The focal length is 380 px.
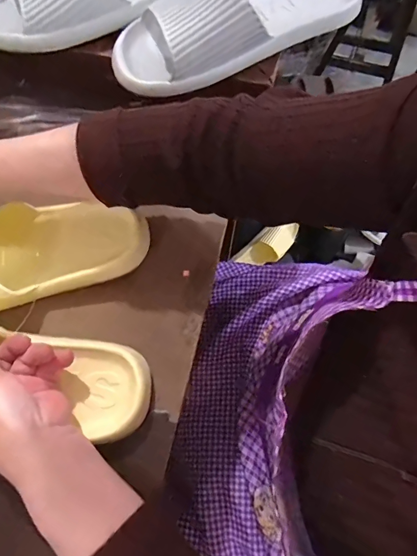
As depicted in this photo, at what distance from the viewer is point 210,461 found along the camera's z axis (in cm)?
52.3

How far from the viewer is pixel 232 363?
561 millimetres

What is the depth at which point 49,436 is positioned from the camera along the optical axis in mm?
270

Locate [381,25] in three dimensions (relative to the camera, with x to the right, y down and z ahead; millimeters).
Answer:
(720, -1050, 1555)

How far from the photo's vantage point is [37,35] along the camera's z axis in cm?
37.7

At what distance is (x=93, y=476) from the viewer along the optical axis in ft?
0.918

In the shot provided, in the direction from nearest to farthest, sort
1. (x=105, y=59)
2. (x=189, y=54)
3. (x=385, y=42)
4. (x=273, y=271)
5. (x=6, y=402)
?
(x=6, y=402) < (x=189, y=54) < (x=105, y=59) < (x=273, y=271) < (x=385, y=42)

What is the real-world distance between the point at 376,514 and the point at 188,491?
1.087 feet

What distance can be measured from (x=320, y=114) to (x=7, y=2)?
0.394 metres

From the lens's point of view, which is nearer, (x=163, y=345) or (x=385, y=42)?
(x=163, y=345)

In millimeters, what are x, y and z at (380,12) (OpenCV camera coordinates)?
(685, -1057, 1486)

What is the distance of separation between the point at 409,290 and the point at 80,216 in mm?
296

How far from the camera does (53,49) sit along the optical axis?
1.285ft

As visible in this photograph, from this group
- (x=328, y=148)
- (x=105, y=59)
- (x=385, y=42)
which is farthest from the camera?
(x=385, y=42)

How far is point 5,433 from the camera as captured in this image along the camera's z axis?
25.8 cm

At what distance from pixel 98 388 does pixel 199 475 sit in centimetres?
25.2

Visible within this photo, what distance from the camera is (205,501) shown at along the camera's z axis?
50.2 centimetres

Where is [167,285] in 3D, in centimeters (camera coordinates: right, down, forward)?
(-4.1, 0.7, 37.8)

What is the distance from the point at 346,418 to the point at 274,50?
35.2 cm

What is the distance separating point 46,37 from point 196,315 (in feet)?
1.083

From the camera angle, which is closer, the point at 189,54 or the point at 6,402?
the point at 6,402

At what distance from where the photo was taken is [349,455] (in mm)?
256

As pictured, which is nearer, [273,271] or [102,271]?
[102,271]
